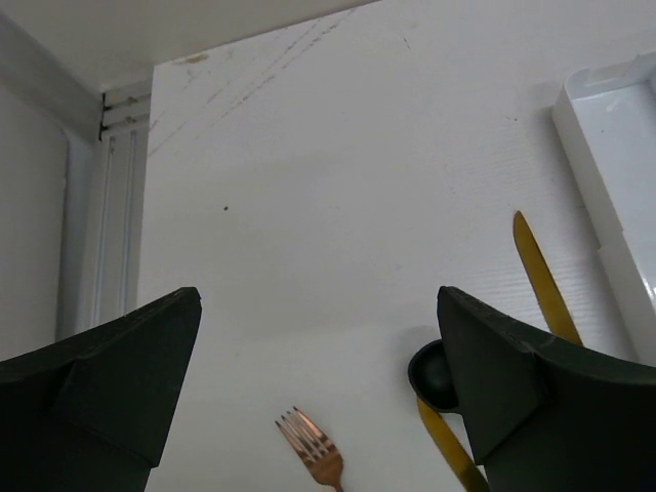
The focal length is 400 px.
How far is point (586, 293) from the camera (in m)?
0.293
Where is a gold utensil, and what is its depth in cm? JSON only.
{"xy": [549, 299], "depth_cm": 29.6}
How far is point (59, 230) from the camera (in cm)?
50.7
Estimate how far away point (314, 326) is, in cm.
33.5
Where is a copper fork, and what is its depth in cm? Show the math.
Position in the image: (318, 451)
Opposite edges: (301, 461), (330, 440)
Size in pixels = √((330 - 301)² + (461 - 440)²) = 36 px
Physical size ≈ 2.7 cm
Distance = focal length × physical size / size in pixels = 400 × 2.7 / 36 = 30.0 cm
